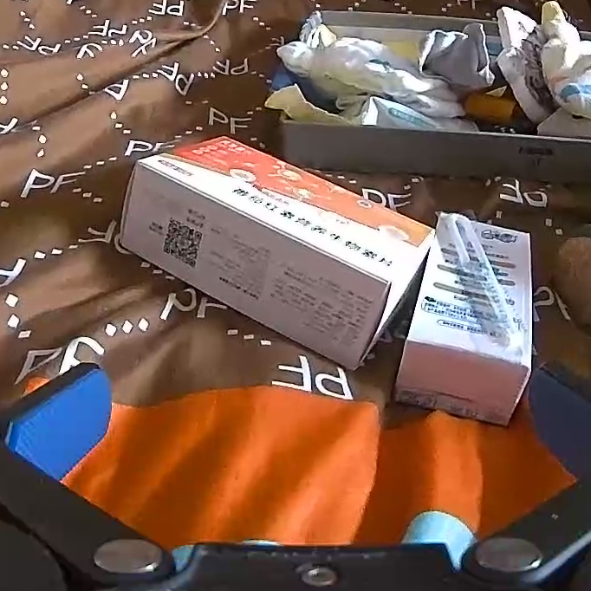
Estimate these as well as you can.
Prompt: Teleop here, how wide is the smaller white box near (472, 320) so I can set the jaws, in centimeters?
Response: 5.3 centimeters

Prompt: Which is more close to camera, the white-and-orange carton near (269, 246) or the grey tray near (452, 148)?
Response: The white-and-orange carton

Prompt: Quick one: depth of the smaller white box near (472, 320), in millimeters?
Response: 268 millimeters

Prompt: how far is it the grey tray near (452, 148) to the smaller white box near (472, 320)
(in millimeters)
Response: 172 millimeters

